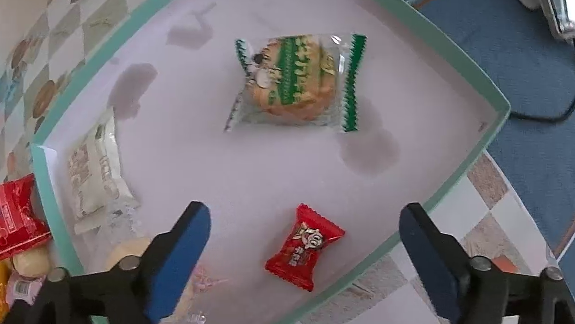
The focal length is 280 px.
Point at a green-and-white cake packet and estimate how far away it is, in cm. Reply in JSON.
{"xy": [297, 79], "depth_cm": 15.4}
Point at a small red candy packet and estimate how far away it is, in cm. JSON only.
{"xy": [304, 248], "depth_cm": 13.9}
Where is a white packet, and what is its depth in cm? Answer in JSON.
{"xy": [97, 167], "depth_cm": 16.2}
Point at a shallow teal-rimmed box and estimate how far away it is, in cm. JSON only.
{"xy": [420, 71], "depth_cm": 17.0}
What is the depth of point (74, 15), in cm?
25.0
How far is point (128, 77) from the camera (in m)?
0.202
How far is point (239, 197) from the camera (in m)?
0.164
